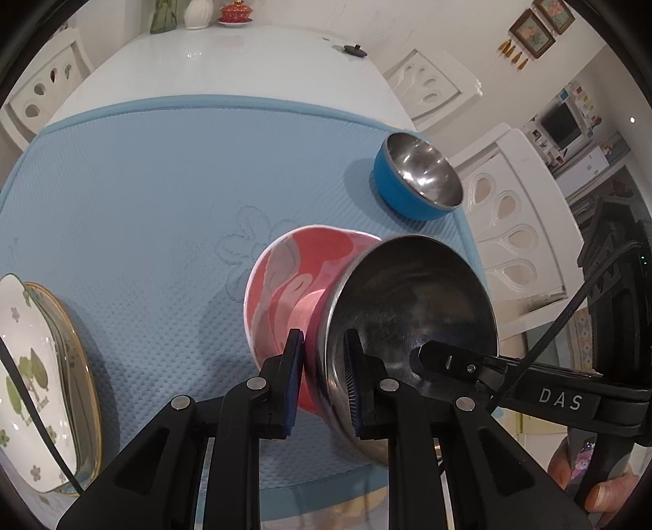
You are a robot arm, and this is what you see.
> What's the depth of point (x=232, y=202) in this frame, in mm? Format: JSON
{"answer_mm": 227}
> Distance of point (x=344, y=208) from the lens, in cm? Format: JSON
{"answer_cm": 26.9}
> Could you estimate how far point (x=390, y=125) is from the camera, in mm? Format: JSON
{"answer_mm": 395}
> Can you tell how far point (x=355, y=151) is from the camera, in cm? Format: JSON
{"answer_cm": 31.1}
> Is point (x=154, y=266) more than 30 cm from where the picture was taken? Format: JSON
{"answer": false}
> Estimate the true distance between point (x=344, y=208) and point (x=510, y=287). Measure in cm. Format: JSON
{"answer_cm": 32.7}
